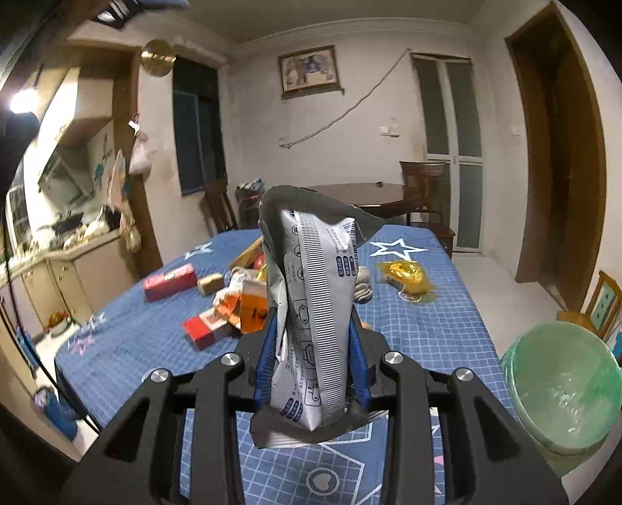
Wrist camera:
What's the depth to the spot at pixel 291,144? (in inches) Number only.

85.1

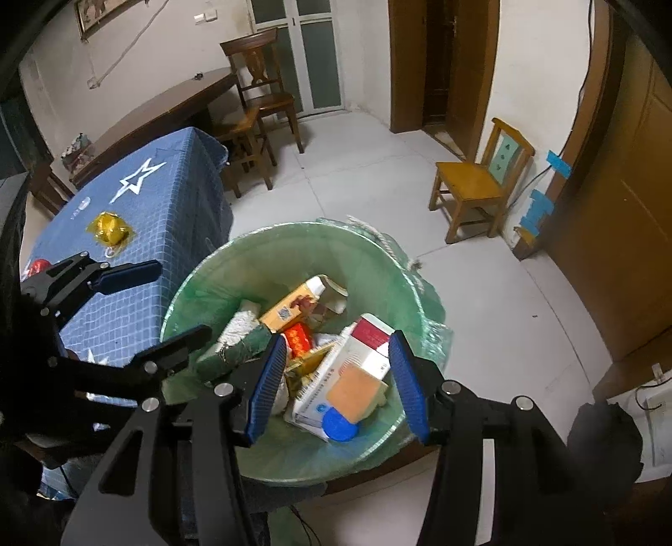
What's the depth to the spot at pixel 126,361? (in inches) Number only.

7.2

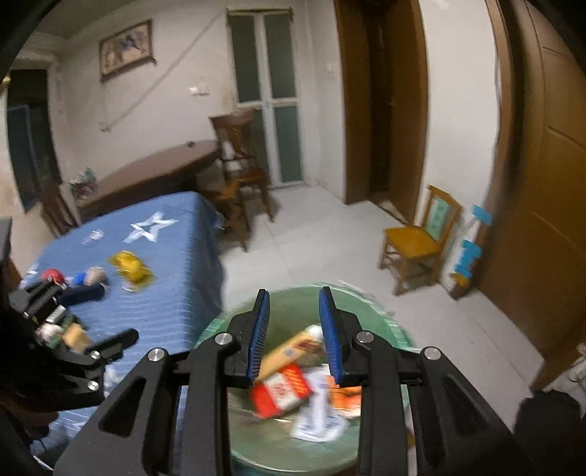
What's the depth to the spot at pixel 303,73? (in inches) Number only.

69.5

